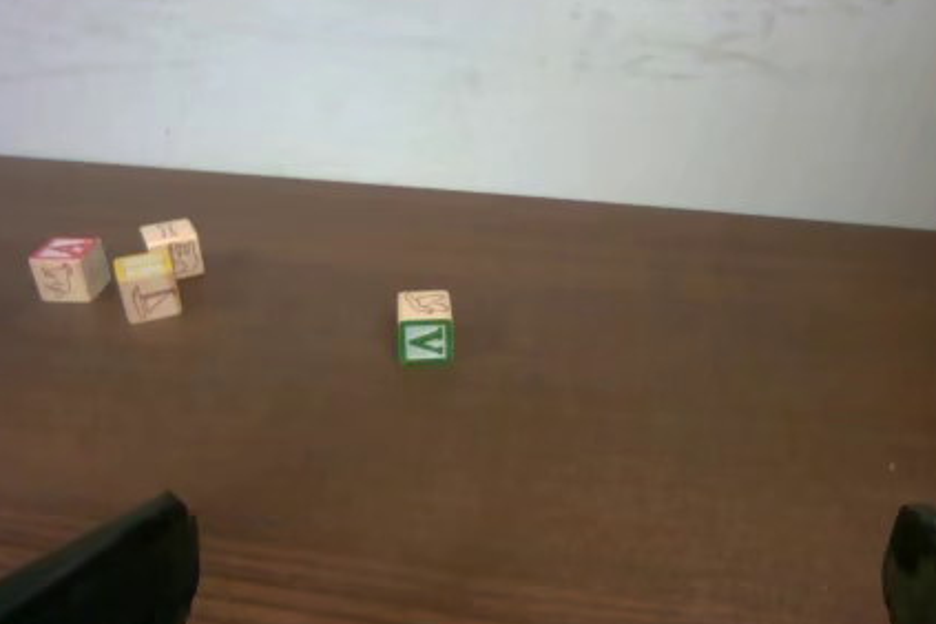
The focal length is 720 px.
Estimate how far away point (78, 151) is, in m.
0.634
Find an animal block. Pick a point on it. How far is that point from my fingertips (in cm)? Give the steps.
Where the fingertips would meet: at (536, 538), depth: about 9.5 cm
Animal block: at (423, 306), depth: about 40.3 cm
Forward = object depth - fingertip depth = 40.3 - 9.5 = 30.8 cm
Right of the fingertips: about -6.4 cm
Down from the fingertips: about -1.7 cm
Total distance = sqrt(forward^2 + right^2 + down^2) = sqrt(30.8^2 + (-6.4)^2 + (-1.7)^2) = 31.5 cm
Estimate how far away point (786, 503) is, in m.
0.334
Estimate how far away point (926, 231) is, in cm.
61.7
